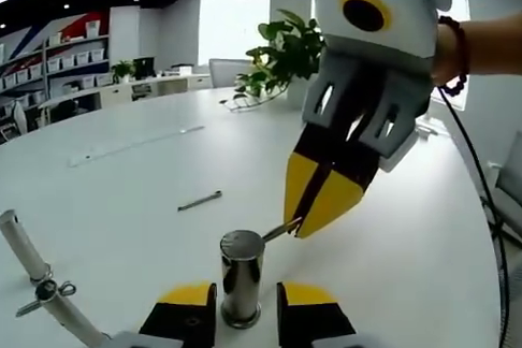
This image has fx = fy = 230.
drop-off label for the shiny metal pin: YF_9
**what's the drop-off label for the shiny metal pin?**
the drop-off label for the shiny metal pin is YF_9.

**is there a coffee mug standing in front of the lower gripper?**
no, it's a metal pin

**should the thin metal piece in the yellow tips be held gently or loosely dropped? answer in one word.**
gently

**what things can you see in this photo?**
there's a white table with metal pins and small metal pieces on it, grippers with yellow tips, a green plant, a person's wrist with a bracelet, and shelves in the background.

